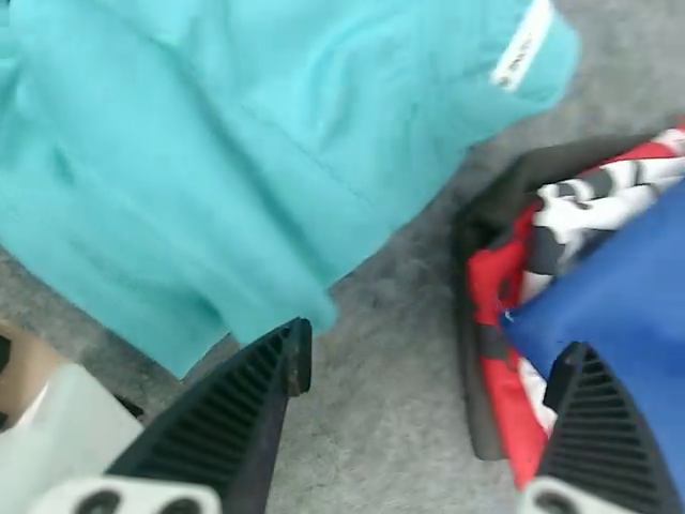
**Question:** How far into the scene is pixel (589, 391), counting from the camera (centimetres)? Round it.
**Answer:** The distance from the camera to pixel (589, 391) is 10 cm.

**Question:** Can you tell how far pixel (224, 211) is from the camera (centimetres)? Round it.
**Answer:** Relative to the camera, pixel (224, 211) sits at a depth of 18 cm.

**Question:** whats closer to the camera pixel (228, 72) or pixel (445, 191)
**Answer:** Looking at pixel (228, 72) and pixel (445, 191), the camera sits closer to pixel (228, 72).

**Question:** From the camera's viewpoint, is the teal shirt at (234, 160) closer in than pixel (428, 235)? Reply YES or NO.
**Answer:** YES

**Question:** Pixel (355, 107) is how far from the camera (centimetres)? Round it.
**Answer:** The camera sees pixel (355, 107) at a depth of 19 cm.

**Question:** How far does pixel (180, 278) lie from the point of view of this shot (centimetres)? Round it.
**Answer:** The estimated depth of pixel (180, 278) from the camera is 18 cm.

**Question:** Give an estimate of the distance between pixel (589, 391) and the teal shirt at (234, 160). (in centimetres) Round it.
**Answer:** The real-world distance between pixel (589, 391) and the teal shirt at (234, 160) is approximately 14 cm.

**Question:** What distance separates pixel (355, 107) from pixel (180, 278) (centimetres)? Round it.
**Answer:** The distance separating pixel (355, 107) and pixel (180, 278) is roughly 10 cm.

